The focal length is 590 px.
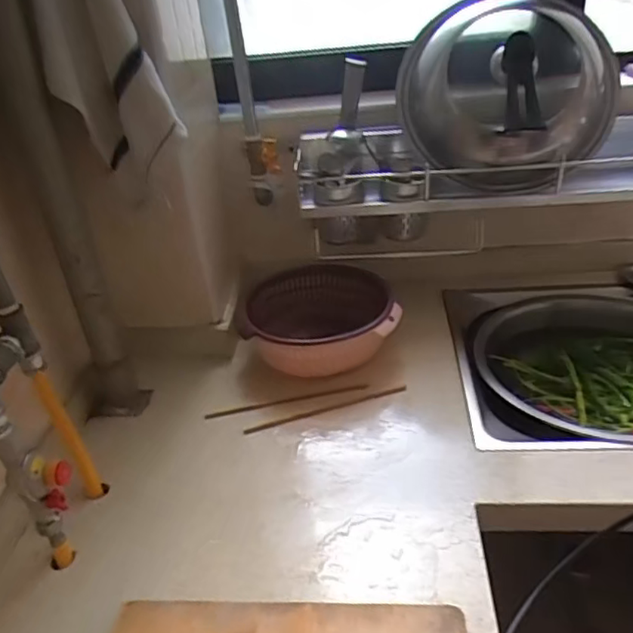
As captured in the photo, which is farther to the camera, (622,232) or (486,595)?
(622,232)

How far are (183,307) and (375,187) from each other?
378 millimetres

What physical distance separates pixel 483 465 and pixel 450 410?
103 mm

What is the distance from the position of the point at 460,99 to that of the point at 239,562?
76.9 centimetres

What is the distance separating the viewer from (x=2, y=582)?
1.998 feet

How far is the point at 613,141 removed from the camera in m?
0.92

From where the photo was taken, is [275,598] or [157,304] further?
[157,304]

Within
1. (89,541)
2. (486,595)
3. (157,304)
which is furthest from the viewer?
(157,304)

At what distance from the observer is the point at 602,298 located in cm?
102.7

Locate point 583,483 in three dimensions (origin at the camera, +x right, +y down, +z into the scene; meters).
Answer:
(0.306, 0.192, 0.674)

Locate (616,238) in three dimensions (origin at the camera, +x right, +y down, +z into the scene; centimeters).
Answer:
(53.8, -14.0, 105.7)

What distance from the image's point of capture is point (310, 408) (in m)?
0.82

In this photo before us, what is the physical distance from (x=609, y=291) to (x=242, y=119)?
70.0 centimetres

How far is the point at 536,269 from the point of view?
42.70 inches

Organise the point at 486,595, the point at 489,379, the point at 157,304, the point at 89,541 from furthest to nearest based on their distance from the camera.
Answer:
the point at 157,304
the point at 489,379
the point at 89,541
the point at 486,595

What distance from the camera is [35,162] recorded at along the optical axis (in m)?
0.67

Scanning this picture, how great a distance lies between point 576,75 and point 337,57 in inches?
14.92

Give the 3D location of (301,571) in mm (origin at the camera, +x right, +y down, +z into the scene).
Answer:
(-15, 265, 612)

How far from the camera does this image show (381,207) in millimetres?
926

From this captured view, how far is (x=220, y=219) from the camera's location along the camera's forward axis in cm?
105.9

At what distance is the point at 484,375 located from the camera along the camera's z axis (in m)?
0.88

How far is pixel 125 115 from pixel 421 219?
18.53 inches

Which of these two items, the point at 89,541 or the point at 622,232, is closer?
the point at 89,541
